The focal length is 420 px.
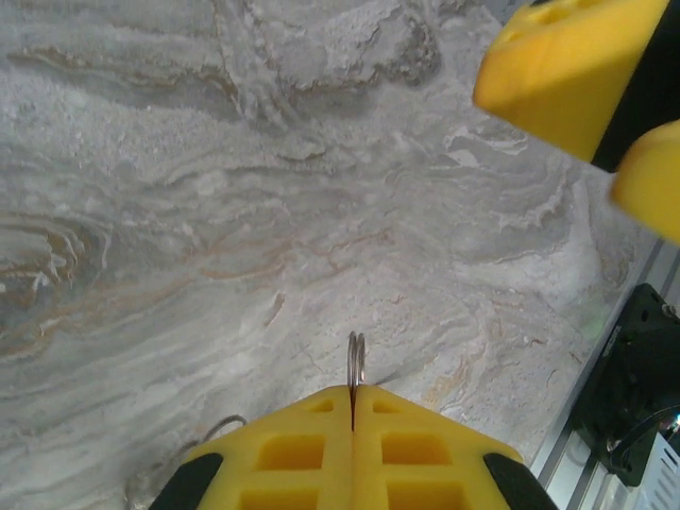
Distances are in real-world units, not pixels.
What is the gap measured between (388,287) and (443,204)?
0.329ft

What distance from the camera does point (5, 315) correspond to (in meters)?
0.20

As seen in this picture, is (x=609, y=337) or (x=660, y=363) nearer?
(x=660, y=363)

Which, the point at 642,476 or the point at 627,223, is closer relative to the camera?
the point at 642,476

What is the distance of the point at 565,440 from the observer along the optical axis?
0.31 metres

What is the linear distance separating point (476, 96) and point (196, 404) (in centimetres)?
19.7

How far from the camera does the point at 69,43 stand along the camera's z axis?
265mm

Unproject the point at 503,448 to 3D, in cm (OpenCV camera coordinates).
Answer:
(2.5, 3.0, 6.5)

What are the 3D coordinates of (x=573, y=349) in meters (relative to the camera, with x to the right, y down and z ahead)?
(0.194, 0.080, 0.352)

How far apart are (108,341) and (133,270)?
40 mm

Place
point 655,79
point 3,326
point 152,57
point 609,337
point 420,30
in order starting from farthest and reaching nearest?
point 420,30, point 609,337, point 152,57, point 3,326, point 655,79

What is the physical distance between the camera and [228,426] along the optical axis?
0.22m

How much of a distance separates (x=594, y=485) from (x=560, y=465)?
0.04 m

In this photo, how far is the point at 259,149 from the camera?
0.972 ft

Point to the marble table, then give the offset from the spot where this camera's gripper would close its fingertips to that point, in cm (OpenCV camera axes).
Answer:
(158,214), offset (-11.3, -6.0, 15.5)

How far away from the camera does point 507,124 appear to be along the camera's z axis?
0.44 meters

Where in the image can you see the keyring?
(356,359)

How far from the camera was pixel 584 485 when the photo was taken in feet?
1.00

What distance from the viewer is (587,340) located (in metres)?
0.36
